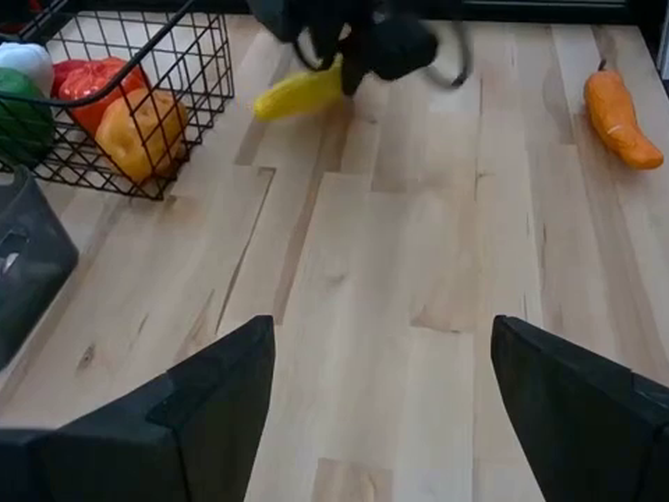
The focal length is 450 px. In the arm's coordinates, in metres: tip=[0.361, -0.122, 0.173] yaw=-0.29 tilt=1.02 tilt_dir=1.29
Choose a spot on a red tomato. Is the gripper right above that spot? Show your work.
Red tomato: at (91, 77)
Going straight down, the gripper lands at: (368, 490)
Error right in the image ≈ -0.245 m
Error up in the image ≈ 0.327 m
Image right, in the arm's axes = (cos(yaw), sin(yaw)) = (cos(-0.29), sin(-0.29)) = (0.958, -0.286)
Image up, in the arm's axes = (-sin(yaw), cos(yaw)) = (0.286, 0.958)
Move = error right × image right + error up × image up = -0.245 × (0.958, -0.286) + 0.327 × (0.286, 0.958) = (-0.141, 0.383) m
Target = tip + move = (0.361, -0.122) + (-0.141, 0.383) = (0.220, 0.261) m
Length of the move = √((-0.141)² + 0.383²) = 0.408 m
Lined up (within 0.02 m)? 0.408 ≥ 0.02, so no
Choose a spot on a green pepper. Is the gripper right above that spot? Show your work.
Green pepper: at (0, 127)
Going straight down, the gripper lands at: (368, 490)
Error right in the image ≈ -0.306 m
Error up in the image ≈ 0.267 m
Image right, in the arm's axes = (cos(yaw), sin(yaw)) = (cos(-0.29), sin(-0.29)) = (0.958, -0.286)
Image up, in the arm's axes = (-sin(yaw), cos(yaw)) = (0.286, 0.958)
Move = error right × image right + error up × image up = -0.306 × (0.958, -0.286) + 0.267 × (0.286, 0.958) = (-0.217, 0.343) m
Target = tip + move = (0.361, -0.122) + (-0.217, 0.343) = (0.144, 0.221) m
Length of the move = √((-0.217)² + 0.343²) = 0.406 m
Lined up (within 0.02 m)? 0.406 ≥ 0.02, so no
